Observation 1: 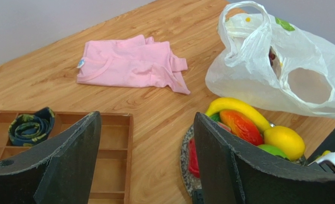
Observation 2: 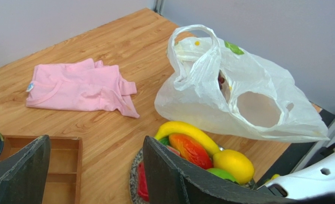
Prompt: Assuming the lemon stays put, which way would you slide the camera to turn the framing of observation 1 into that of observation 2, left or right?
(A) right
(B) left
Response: (A)

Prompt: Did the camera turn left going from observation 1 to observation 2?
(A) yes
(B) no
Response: (B)

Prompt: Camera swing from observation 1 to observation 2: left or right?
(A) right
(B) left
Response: (A)

